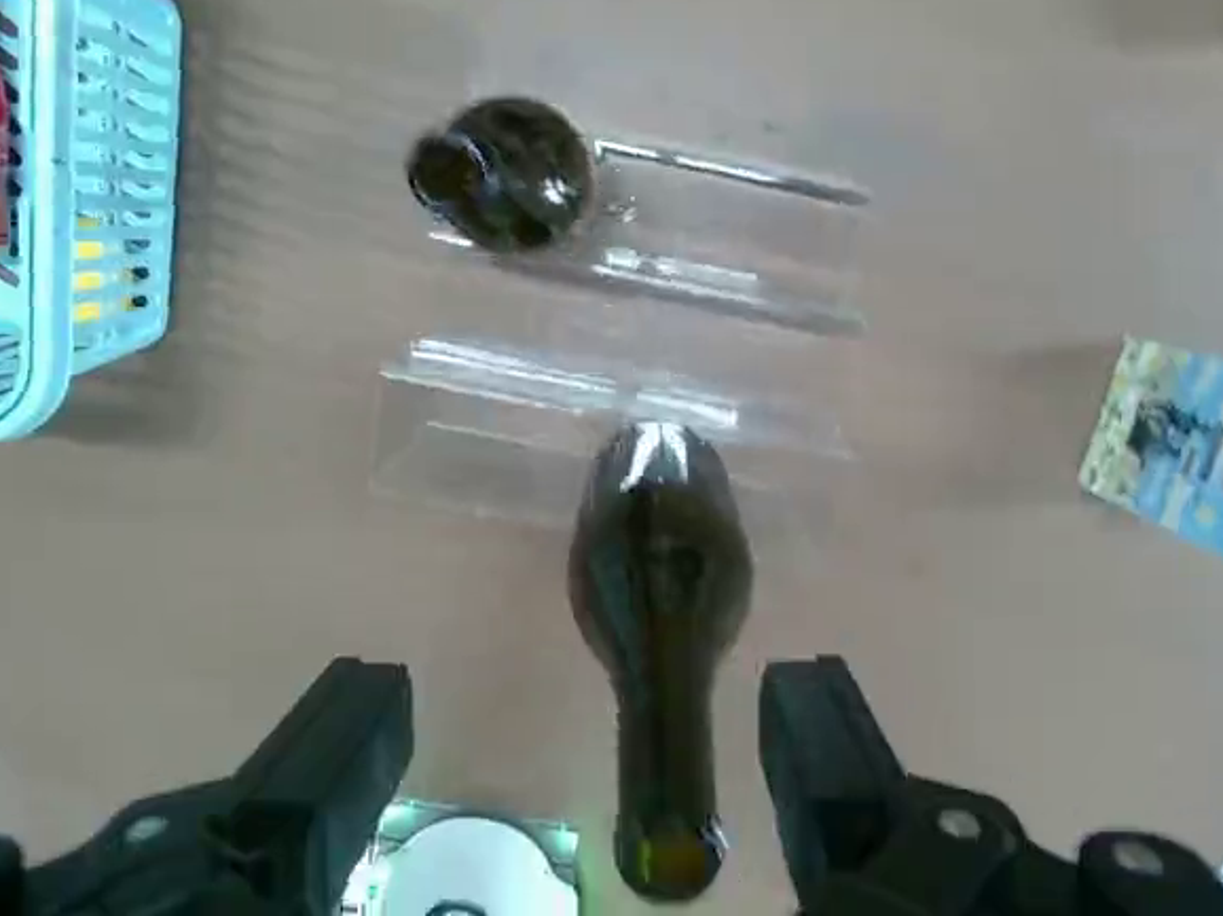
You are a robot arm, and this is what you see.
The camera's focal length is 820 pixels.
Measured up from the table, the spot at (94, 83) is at eleven centimetres.
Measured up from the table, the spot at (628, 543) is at thirty centimetres.
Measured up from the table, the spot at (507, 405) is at zero centimetres.
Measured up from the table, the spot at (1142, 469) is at six centimetres.
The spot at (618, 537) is thirty centimetres above the table.
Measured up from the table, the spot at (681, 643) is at thirty-six centimetres.
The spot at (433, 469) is zero centimetres above the table.
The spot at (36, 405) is eighteen centimetres above the table.
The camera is sixty-two centimetres above the table.
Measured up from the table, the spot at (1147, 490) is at seven centimetres.
